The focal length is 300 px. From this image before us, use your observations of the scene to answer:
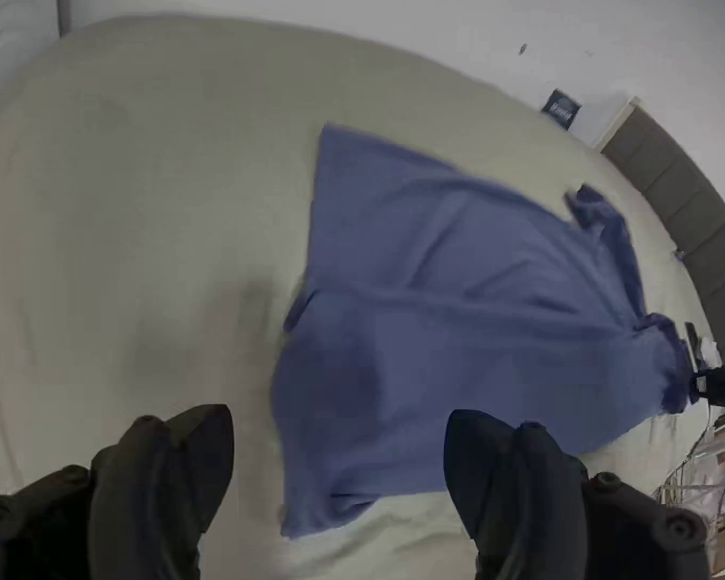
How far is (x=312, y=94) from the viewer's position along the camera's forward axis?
0.372m

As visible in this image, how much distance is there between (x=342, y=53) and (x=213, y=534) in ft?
2.557

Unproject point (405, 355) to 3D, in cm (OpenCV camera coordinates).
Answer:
(2.9, 4.5, 20.4)

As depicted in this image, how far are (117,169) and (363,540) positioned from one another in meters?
0.361

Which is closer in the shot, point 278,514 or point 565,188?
point 278,514

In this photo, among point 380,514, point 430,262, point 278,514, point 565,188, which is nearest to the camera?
point 278,514

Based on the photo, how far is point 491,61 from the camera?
0.801 meters

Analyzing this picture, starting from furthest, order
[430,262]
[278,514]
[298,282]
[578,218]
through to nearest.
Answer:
[578,218] → [430,262] → [298,282] → [278,514]

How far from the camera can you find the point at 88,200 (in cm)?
18.4

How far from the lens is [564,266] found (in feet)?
1.070

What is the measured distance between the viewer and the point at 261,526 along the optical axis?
0.435ft

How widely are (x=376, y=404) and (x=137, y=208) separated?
9.37 inches

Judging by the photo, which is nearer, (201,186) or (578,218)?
(201,186)

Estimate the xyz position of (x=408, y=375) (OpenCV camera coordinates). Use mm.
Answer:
(32, 57, 199)

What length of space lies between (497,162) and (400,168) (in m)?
0.238

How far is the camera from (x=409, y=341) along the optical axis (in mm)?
210

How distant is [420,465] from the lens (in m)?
0.178

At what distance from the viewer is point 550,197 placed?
44.9 centimetres

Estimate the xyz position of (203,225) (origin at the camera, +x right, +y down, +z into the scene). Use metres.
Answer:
(-0.124, -0.050, 0.212)

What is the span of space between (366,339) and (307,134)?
24.7 cm

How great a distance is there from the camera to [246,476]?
14.4 centimetres

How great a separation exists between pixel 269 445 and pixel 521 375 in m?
0.207
